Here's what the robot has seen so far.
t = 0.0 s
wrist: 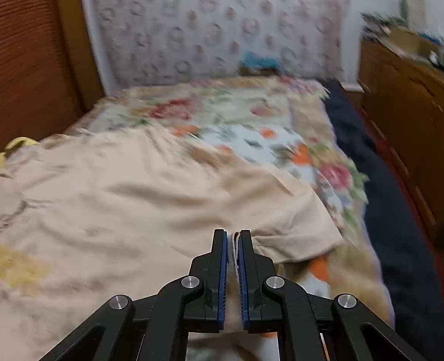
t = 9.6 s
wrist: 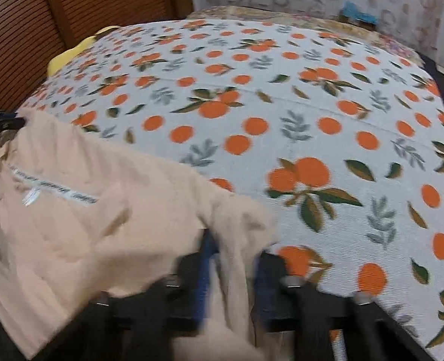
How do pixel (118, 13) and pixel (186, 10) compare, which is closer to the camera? pixel (118, 13)
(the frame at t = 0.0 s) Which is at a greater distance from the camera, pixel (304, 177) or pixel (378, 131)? pixel (378, 131)
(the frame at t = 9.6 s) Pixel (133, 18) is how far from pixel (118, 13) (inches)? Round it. about 4 inches
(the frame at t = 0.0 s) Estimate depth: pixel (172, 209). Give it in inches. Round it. about 10 inches
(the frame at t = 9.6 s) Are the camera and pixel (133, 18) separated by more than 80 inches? nope
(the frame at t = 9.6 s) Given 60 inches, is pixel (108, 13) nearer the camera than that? yep
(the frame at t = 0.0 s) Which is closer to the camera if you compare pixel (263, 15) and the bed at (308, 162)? the bed at (308, 162)
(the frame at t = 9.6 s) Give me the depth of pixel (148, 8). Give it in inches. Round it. about 38 inches
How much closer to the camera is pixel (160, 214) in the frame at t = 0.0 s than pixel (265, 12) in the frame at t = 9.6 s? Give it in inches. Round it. 33 inches
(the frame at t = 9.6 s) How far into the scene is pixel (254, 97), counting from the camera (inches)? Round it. about 7 inches
